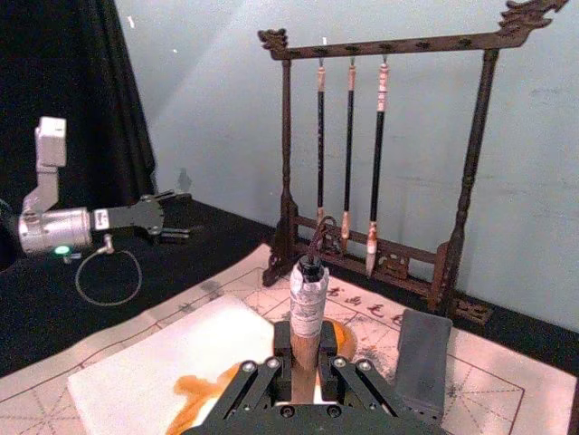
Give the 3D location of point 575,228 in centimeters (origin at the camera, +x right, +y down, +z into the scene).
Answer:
(34.5, 1.3, 42.2)

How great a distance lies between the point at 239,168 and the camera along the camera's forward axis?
80.5 cm

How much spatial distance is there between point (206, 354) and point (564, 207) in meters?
0.47

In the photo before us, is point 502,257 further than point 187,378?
Yes

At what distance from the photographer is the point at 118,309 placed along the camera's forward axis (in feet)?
1.74

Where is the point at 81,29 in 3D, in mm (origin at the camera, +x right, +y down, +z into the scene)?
(-529, -485, 909)

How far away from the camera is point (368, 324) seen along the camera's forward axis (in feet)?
1.55

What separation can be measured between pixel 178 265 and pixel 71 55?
0.67 meters

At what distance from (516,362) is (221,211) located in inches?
26.15

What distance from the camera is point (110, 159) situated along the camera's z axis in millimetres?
1009

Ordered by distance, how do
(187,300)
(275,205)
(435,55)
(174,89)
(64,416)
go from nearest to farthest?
(64,416) → (435,55) → (187,300) → (275,205) → (174,89)

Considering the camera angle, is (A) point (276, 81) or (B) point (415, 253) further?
(A) point (276, 81)

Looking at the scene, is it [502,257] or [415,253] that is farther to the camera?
[502,257]

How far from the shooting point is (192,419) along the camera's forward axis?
0.35 m

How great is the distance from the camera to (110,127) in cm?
97.4

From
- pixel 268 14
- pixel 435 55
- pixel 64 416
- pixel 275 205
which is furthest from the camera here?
pixel 275 205

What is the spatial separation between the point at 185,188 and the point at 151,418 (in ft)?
2.32

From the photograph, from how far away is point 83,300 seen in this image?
1.820ft

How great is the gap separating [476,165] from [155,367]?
0.42m

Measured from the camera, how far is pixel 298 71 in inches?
24.10

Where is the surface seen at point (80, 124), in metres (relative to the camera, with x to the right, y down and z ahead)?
(-0.556, -0.251, 0.952)

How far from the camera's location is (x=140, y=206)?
1.703ft

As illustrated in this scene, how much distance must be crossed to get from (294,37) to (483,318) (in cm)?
52.1
